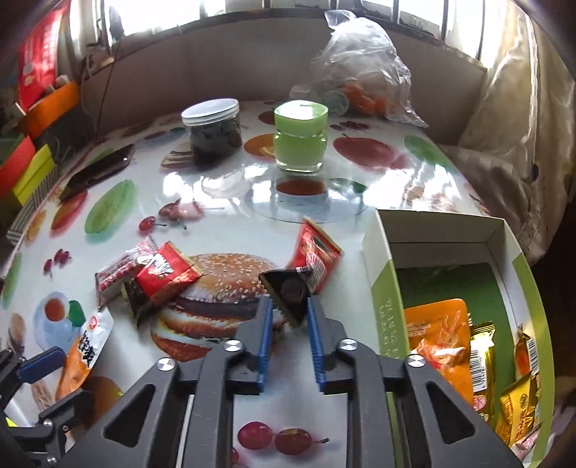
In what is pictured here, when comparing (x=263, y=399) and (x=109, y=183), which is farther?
(x=109, y=183)

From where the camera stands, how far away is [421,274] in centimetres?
14.0

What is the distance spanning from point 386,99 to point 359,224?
252 mm

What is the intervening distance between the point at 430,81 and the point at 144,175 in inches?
24.44

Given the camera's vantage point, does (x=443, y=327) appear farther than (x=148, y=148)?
No

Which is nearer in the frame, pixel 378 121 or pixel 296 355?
pixel 296 355

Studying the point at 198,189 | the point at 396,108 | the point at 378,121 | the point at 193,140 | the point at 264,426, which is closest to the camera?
the point at 264,426

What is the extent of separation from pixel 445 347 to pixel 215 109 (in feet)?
0.969

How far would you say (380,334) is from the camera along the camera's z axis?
0.115 metres

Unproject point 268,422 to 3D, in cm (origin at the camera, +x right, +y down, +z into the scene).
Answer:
(-1.0, 9.6, 9.1)

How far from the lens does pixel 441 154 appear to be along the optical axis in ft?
0.854

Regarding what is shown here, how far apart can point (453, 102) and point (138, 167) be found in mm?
701

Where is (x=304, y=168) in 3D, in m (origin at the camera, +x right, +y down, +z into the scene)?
(0.017, -0.076, 0.211)

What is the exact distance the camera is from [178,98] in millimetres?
384

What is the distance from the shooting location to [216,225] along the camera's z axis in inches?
6.93

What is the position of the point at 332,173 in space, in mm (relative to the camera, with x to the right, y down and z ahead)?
(46, -74, 218)

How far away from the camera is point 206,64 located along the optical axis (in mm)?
338

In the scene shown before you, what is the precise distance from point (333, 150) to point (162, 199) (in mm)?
203

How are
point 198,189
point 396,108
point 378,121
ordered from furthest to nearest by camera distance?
point 378,121
point 396,108
point 198,189

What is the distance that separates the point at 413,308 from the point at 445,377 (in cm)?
4.9

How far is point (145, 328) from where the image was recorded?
121mm

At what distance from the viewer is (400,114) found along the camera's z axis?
0.889 feet

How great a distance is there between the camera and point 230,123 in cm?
22.2
